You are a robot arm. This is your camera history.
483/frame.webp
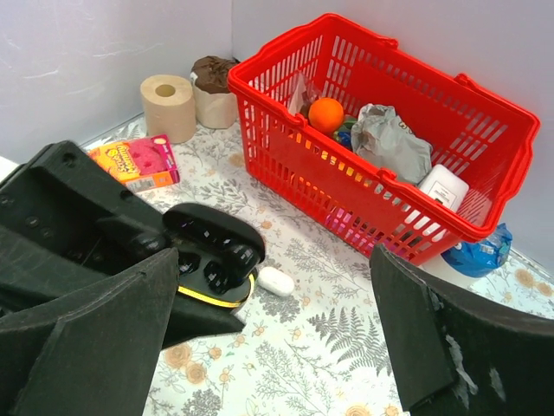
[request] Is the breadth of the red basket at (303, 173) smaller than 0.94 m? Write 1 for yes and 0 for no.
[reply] 1
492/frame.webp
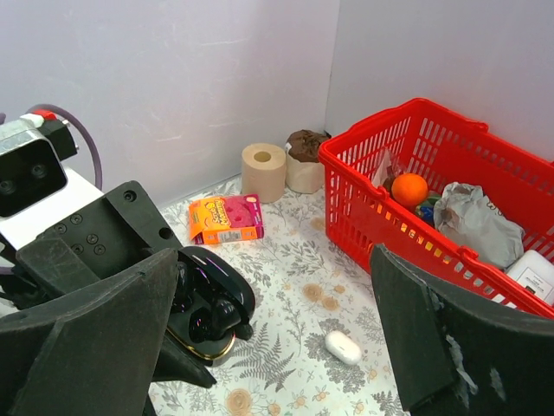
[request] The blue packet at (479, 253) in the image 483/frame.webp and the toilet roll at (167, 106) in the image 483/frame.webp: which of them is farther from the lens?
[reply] toilet roll
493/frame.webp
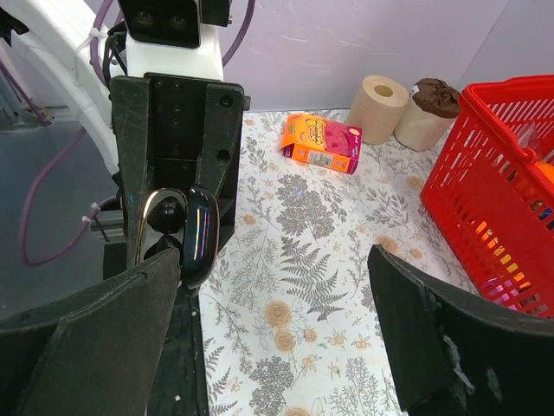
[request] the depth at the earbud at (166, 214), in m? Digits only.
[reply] 0.171
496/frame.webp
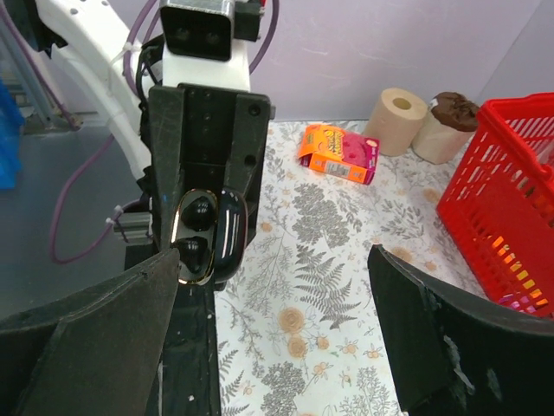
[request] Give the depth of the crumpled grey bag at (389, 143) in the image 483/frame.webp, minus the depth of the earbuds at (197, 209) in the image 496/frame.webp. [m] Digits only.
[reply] 0.451
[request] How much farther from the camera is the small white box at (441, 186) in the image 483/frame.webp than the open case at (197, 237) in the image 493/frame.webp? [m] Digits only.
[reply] 0.453
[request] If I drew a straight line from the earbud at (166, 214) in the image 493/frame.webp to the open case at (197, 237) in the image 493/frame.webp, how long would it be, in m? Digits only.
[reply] 0.023
